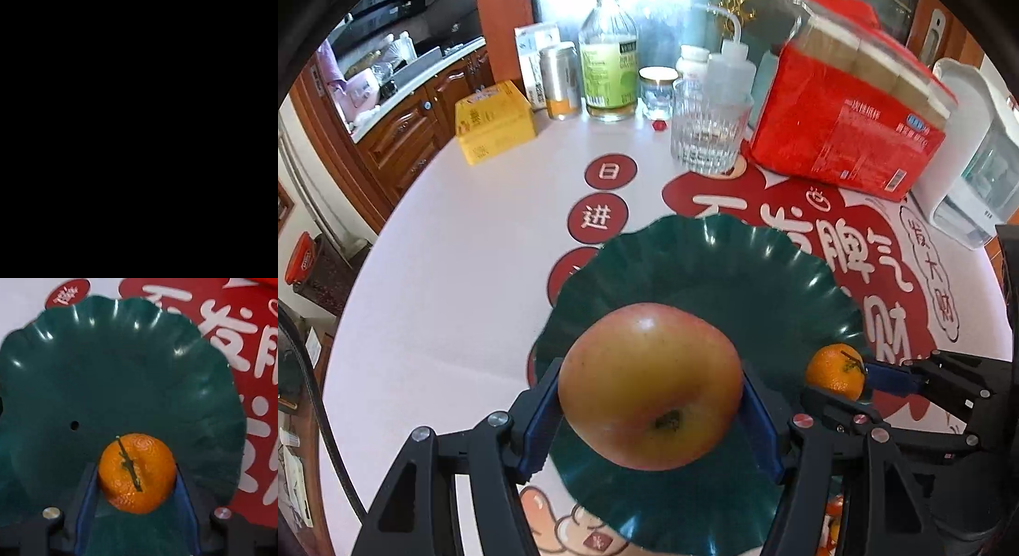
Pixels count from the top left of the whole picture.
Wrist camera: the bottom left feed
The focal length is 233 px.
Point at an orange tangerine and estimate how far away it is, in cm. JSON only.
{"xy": [137, 472], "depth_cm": 10.1}
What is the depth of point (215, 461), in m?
0.142
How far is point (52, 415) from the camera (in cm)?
18.5
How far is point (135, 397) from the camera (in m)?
0.179
